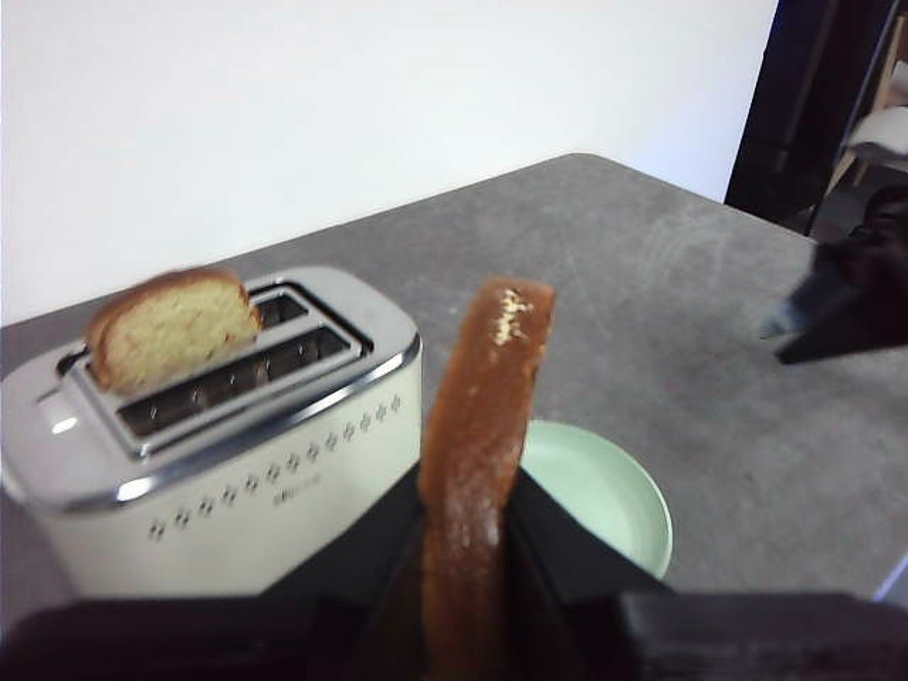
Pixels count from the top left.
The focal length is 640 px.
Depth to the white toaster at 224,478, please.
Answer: 14.2 in
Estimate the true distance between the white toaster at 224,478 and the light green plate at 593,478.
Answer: 12.9 in
